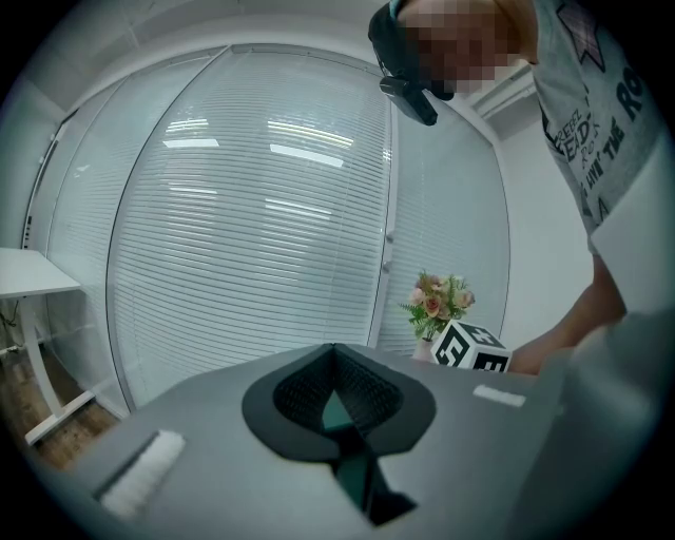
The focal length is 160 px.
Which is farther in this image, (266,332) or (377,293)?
(377,293)

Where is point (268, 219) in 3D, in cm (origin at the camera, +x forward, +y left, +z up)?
(46.4, 21.2, 15.2)

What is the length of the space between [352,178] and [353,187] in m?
0.04

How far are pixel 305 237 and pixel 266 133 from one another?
1.420ft

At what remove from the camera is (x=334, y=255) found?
1.692 feet

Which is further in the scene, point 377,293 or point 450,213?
point 450,213

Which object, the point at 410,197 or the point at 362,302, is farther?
the point at 410,197

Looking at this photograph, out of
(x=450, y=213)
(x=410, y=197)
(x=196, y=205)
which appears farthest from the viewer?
(x=450, y=213)

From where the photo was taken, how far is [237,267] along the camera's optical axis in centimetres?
44.1

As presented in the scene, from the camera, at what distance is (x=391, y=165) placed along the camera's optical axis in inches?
22.03

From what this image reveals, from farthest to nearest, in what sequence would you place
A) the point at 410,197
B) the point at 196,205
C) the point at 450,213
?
the point at 450,213 > the point at 410,197 > the point at 196,205

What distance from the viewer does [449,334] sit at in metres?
0.18

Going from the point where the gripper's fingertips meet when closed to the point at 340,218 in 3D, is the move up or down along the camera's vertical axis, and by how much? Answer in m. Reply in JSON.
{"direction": "up", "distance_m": 0.220}

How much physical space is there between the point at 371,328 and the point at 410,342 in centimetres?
21.0

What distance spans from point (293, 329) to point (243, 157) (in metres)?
0.61

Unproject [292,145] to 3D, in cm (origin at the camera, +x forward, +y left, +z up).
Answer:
(47.8, 15.7, 44.5)

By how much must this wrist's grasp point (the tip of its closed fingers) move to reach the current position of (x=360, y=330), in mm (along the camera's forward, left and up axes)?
(425, -76, -167)

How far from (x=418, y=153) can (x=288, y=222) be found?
694mm

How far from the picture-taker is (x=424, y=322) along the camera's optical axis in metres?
0.34

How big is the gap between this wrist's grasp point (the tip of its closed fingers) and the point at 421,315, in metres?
0.31

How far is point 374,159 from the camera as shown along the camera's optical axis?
21.91 inches

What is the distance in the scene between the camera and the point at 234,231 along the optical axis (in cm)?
43.8

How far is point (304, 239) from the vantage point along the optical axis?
0.49 metres

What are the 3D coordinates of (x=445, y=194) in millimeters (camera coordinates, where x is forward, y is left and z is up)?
(648, -534, 361)

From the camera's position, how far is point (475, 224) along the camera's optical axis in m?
0.70

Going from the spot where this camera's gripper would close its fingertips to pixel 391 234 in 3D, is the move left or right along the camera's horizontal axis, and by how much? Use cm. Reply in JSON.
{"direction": "right", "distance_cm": 19.0}

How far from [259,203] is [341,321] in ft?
1.54
